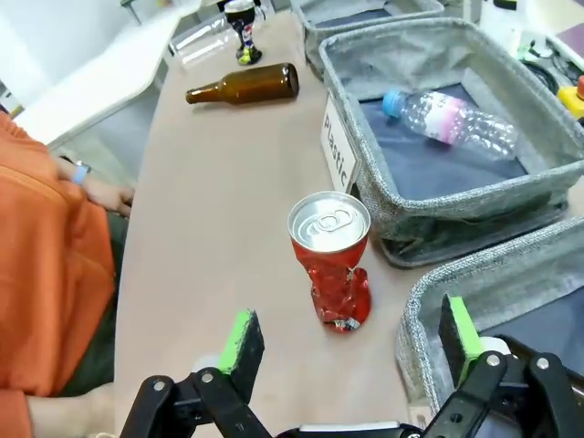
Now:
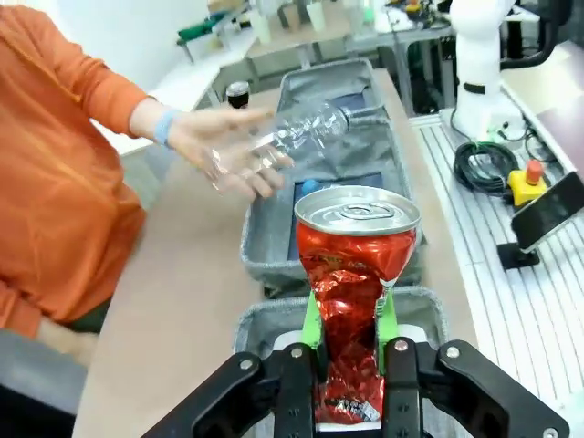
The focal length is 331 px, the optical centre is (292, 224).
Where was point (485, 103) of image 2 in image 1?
[516, 20]
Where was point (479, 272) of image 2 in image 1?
hidden
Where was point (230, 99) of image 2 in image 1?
[230, 17]
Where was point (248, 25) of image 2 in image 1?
out of view
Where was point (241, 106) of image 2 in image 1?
[247, 24]
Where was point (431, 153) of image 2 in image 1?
hidden
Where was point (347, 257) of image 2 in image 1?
moved
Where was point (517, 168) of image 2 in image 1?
[558, 85]
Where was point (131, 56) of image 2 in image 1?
[72, 27]
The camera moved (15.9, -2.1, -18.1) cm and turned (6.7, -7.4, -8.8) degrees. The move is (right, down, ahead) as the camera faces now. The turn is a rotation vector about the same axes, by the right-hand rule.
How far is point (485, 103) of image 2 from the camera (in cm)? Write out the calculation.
Same point in image 1: (516, 20)
Lens distortion: too large to triangulate
Depth ≈ 66.3 cm
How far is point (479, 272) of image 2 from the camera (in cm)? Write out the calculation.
Same point in image 1: hidden, so can't triangulate
Depth ≈ 53.6 cm
